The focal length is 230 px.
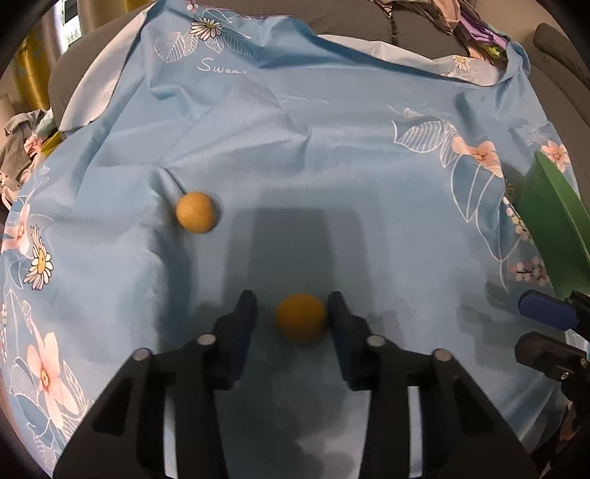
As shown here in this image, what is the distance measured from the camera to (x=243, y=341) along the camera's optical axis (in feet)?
0.276

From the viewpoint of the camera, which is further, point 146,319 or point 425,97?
point 425,97

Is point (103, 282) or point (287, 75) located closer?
point (103, 282)

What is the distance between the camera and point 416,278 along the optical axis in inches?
5.33

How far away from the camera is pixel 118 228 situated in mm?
107

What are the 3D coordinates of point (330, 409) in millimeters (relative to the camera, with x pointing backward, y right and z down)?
(-95, 18, 90)

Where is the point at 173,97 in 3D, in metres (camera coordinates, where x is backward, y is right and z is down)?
(-0.217, -0.158, -0.186)

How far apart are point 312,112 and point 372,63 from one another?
1.006 ft

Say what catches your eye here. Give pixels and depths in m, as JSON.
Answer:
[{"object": "light-blue floral cloth", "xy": [332, 165], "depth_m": 0.167}]

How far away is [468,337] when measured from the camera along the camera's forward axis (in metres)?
0.113

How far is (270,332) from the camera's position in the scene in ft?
0.380

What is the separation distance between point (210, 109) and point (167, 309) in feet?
0.585

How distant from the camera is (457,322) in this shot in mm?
119

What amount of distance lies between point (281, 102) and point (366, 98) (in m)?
0.123

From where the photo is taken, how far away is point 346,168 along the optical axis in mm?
169

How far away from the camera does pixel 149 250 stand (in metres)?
0.099

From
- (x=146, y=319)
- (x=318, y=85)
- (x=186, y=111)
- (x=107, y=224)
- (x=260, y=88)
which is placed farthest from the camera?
(x=318, y=85)

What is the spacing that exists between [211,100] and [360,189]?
19.5 cm
